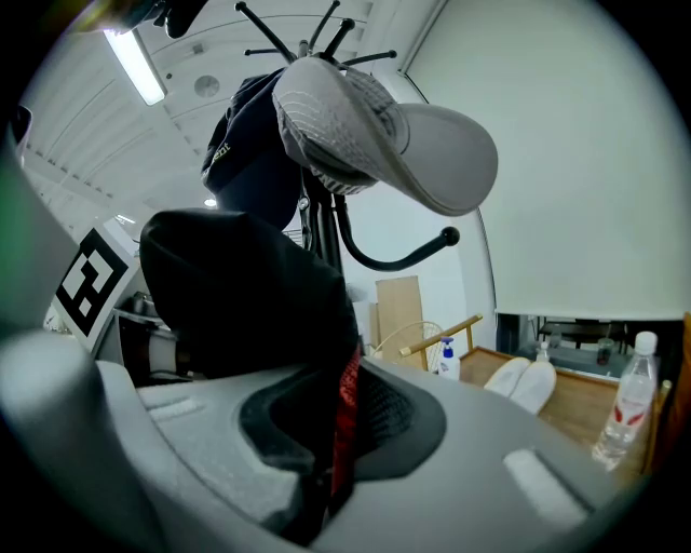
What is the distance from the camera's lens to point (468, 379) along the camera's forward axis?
386 millimetres

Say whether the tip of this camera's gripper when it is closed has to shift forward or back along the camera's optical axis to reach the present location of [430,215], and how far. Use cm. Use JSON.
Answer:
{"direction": "forward", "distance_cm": 65.5}

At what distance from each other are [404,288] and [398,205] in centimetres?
58.0

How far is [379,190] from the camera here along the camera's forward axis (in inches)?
48.89

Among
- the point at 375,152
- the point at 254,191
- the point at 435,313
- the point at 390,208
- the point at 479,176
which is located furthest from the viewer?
the point at 390,208

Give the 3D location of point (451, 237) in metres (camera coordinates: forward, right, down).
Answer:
(0.147, 0.107, -0.039)

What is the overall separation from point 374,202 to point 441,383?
149.2cm

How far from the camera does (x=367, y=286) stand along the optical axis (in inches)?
73.49

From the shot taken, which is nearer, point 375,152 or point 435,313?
point 375,152

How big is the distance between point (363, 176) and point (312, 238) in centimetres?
6.8

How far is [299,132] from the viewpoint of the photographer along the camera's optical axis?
0.087m

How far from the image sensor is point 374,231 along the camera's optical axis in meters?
1.459

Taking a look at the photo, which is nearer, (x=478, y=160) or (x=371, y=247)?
(x=478, y=160)

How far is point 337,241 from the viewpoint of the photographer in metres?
0.158

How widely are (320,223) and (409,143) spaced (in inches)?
4.21

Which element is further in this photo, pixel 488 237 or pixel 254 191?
pixel 488 237

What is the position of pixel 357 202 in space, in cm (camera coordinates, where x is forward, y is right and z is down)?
(173.4, 12.8, -81.7)

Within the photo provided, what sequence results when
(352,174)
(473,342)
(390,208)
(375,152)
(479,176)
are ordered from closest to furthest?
(375,152) < (479,176) < (352,174) < (473,342) < (390,208)

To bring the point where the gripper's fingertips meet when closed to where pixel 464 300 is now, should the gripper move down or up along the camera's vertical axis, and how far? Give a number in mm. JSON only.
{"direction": "down", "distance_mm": 60}

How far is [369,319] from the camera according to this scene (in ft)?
5.935

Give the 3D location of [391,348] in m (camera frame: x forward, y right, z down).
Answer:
(1.306, 0.386, 0.630)

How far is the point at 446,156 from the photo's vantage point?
0.085 metres

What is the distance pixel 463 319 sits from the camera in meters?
0.628

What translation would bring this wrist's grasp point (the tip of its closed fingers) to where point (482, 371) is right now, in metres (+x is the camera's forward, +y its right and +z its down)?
(0.287, 0.449, 0.260)

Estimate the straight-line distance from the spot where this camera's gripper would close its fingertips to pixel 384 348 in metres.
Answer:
1.492

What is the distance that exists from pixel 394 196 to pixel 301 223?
110.2 centimetres
